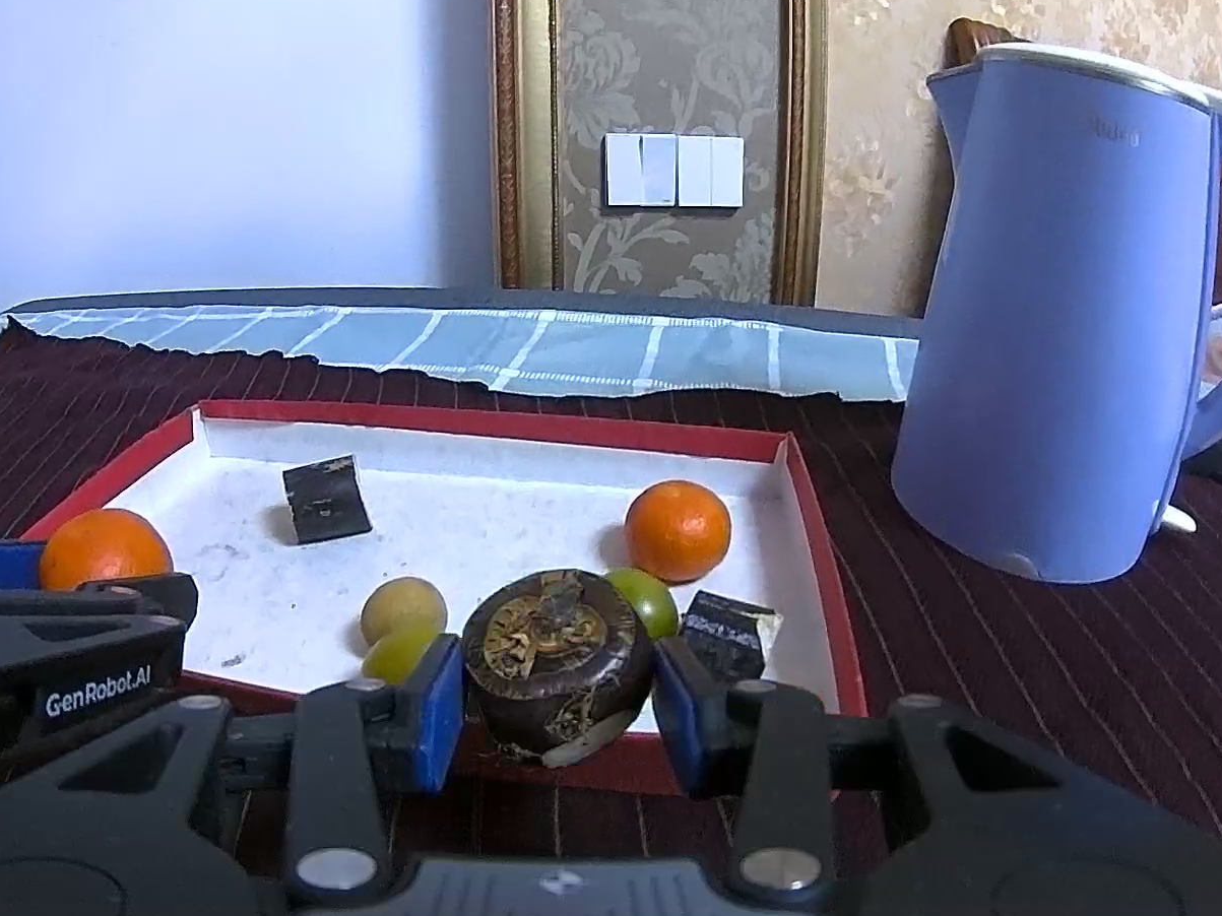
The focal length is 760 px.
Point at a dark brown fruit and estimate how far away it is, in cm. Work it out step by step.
Pixel: (556, 657)
Edges: (479, 694), (649, 636)
Apparent size = sqrt((649 - 479)**2 + (694 - 636)**2) = 180 px
True size ~ 3.2 cm
Distance from the camera = focal length * true size / apparent size = 760 * 3.2 / 180 = 13.5 cm
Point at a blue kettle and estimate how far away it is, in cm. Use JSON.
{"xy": [1071, 312], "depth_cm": 25.2}
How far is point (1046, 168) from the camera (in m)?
0.24
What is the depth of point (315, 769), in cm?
7.4
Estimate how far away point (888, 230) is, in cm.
96.7
